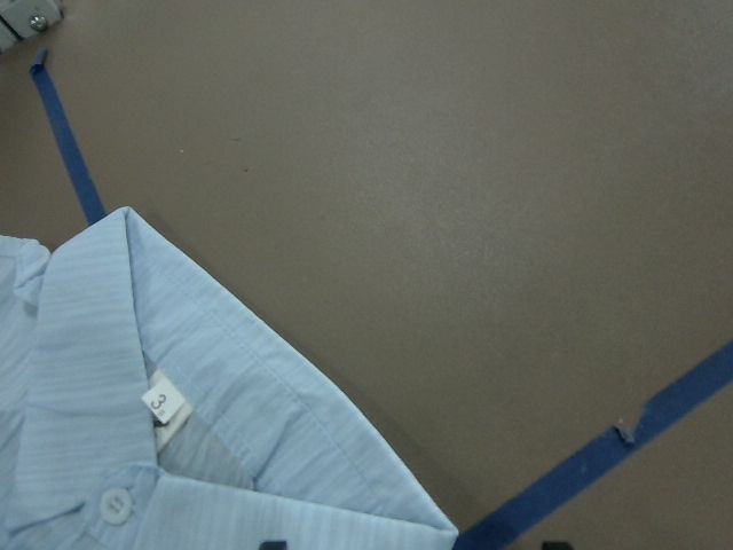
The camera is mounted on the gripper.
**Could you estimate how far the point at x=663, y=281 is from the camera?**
0.19 m

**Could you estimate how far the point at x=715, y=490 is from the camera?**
0.16 m

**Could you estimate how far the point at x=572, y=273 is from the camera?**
0.20 m

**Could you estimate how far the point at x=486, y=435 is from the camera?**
0.18 m

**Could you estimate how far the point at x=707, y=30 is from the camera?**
0.24 m

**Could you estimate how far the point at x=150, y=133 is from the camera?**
0.28 m

